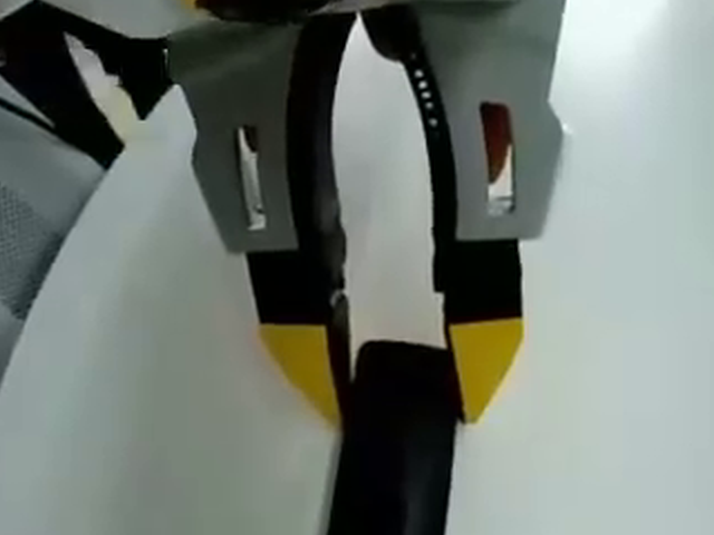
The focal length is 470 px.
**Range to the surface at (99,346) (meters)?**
Close to 0.197m.

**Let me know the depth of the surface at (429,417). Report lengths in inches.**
Around 5.6in.

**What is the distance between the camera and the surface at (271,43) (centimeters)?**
The depth is 10.1cm.

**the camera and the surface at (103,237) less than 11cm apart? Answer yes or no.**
No.

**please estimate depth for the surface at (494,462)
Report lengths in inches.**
5.8in or so.

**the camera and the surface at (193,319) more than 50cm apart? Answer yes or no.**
No.

